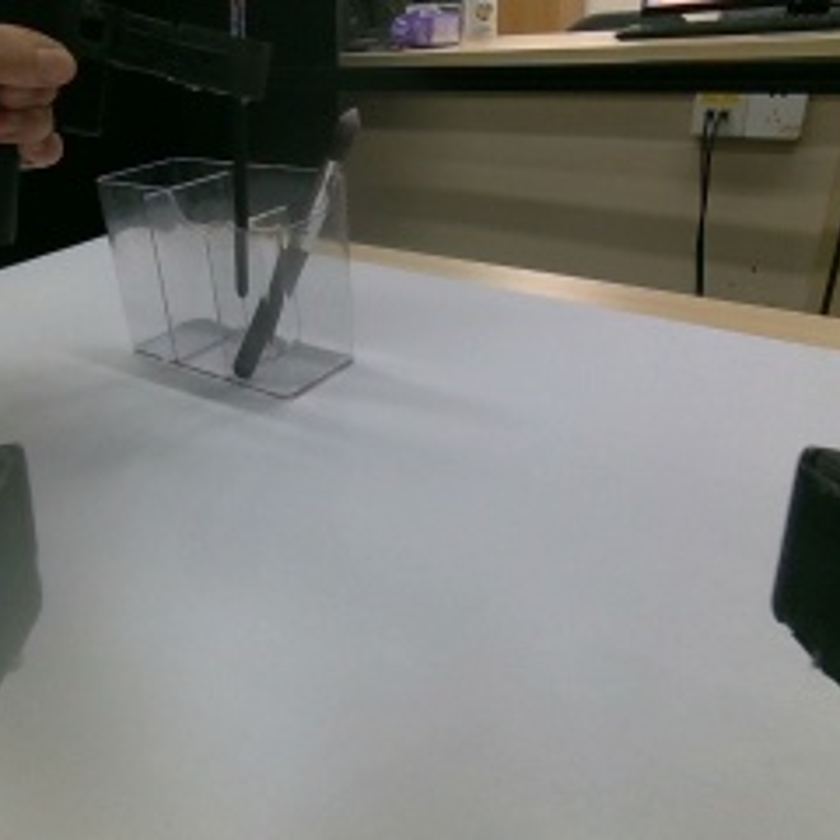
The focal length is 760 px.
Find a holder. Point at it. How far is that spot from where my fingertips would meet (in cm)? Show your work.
Where the fingertips would meet: pixel (395, 463), depth ≈ 11.2 cm
Holder: pixel (162, 246), depth ≈ 38.6 cm
Ahead = object depth - fingertip depth = 38.6 - 11.2 = 27.4 cm
Right of the fingertips ≈ -9.6 cm
Down from the fingertips ≈ -9.4 cm
Total distance = sqrt(ahead^2 + right^2 + down^2) = sqrt(27.4^2 + (-9.6)^2 + (-9.4)^2) = 30.5 cm
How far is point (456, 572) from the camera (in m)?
0.257
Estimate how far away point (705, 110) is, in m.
1.296
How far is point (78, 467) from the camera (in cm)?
33.7
